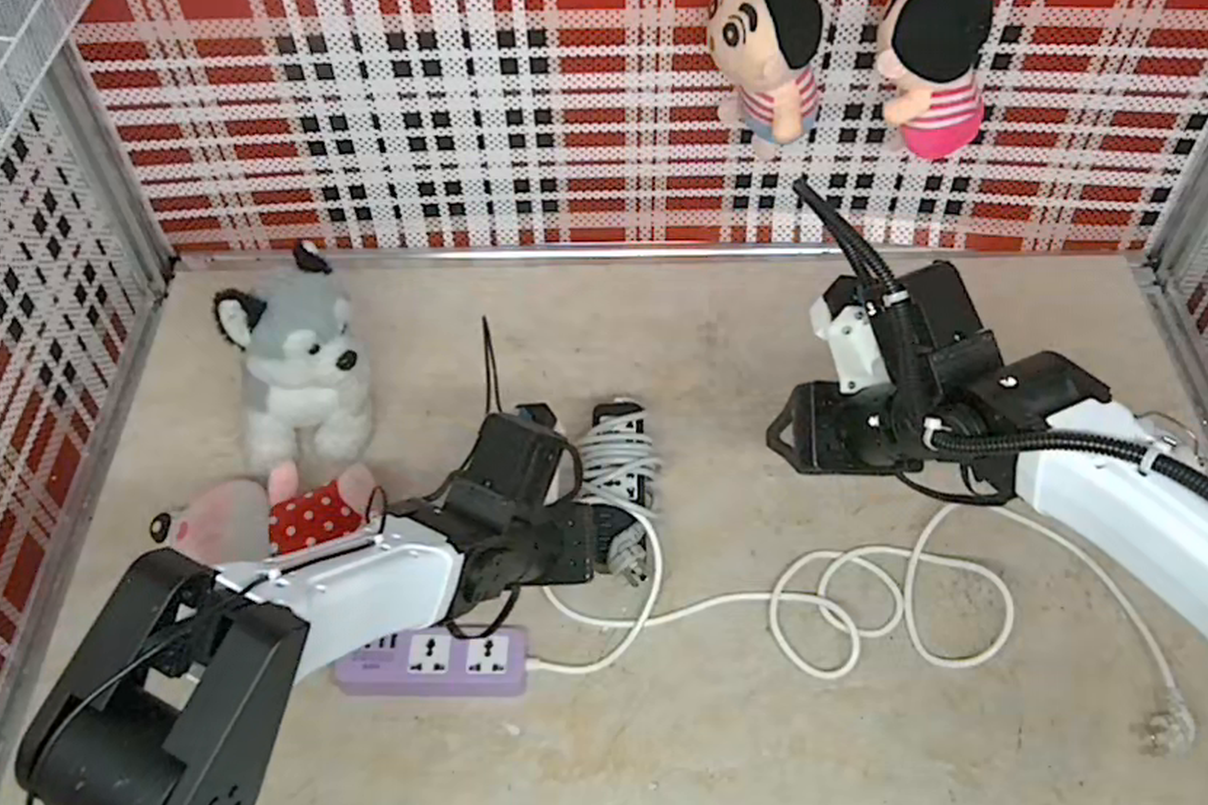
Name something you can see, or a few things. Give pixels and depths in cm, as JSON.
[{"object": "hanging doll striped shirt", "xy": [764, 21], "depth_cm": 92.8}, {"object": "grey husky plush toy", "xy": [306, 406], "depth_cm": 99.7}, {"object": "hanging doll pink shirt", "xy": [929, 77], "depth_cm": 98.4}]
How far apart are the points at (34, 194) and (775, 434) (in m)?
0.76
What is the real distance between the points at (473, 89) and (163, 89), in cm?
31.7
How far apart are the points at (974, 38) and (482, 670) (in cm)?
71.4
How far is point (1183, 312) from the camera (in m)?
1.25
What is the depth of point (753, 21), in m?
0.93
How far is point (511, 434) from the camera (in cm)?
75.0
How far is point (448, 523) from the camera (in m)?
0.71
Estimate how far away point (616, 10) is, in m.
1.04
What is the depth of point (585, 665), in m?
0.92
